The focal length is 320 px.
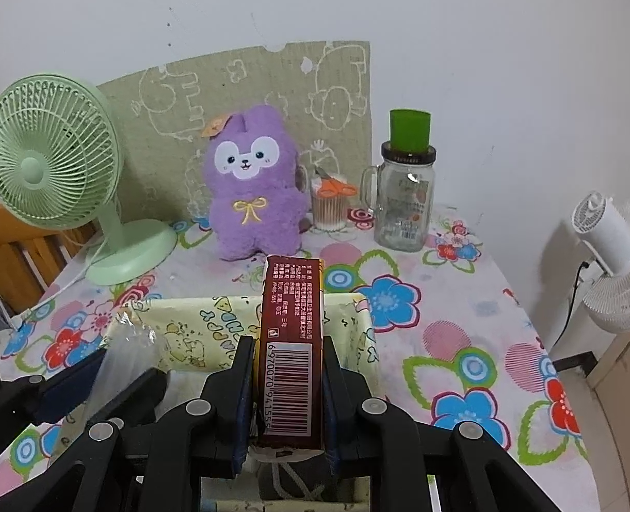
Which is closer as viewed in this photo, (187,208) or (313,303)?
(313,303)

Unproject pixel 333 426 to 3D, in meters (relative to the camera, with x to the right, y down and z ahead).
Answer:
(0.005, 0.043, 0.073)

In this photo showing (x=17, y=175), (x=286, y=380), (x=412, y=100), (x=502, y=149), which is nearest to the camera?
(x=286, y=380)

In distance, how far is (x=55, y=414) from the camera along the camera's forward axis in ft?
0.29

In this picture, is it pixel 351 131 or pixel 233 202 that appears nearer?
pixel 233 202

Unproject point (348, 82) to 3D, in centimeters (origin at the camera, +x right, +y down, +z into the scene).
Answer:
(5.6, -26.1, 42.9)

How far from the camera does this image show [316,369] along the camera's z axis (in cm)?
9.4

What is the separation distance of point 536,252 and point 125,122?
2.879 feet

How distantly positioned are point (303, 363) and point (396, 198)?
0.33 metres

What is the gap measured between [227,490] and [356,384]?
0.18 m

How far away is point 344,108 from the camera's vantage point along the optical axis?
17.82 inches

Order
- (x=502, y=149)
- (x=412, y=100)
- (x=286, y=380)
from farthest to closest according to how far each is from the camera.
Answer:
(x=502, y=149) → (x=412, y=100) → (x=286, y=380)

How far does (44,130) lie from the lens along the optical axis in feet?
0.76

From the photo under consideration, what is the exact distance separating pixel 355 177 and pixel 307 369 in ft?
1.51

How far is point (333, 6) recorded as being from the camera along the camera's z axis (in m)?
0.36

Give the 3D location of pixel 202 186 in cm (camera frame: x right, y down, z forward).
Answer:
(-19.3, -12.3, 51.9)

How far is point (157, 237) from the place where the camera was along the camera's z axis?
46.6 centimetres

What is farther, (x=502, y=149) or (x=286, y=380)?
(x=502, y=149)

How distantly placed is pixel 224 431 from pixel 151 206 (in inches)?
22.13

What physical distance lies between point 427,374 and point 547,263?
0.59m

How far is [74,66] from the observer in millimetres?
360

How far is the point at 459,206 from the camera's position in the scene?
0.55 m

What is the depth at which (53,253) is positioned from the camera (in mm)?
554
